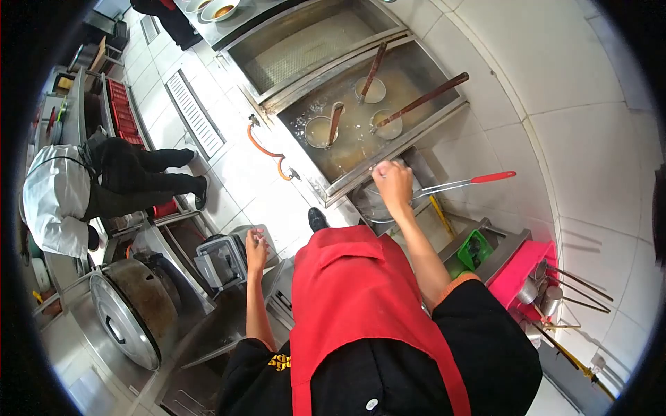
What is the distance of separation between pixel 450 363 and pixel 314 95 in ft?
2.239

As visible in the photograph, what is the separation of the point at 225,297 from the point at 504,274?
1736mm

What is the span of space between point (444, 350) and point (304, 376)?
6.65 inches

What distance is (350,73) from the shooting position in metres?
0.549

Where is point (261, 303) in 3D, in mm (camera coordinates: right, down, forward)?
(-207, 212, 475)

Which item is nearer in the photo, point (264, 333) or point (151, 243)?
point (264, 333)

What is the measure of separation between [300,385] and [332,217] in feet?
4.305

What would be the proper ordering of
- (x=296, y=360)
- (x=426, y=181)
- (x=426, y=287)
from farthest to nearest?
(x=426, y=181)
(x=426, y=287)
(x=296, y=360)

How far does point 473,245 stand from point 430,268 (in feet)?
2.372

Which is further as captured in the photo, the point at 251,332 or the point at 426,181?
the point at 426,181

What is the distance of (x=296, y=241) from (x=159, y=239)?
95.9 centimetres

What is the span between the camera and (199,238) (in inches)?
51.94

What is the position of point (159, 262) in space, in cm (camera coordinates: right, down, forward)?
(-96.1, 23.1, 78.0)

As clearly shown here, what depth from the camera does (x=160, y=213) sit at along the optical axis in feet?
3.309

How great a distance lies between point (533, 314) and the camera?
619 millimetres

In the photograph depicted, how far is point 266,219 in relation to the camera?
4.780ft

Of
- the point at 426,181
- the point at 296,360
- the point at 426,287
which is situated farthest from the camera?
the point at 426,181

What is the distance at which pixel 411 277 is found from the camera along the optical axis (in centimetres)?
45.6

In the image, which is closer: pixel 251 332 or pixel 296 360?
pixel 296 360

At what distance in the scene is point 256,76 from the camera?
606 mm

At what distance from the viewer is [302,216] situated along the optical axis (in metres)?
1.551

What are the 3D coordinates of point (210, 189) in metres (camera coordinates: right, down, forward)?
(-0.995, -0.216, 1.355)

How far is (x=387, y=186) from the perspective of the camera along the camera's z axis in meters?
0.476
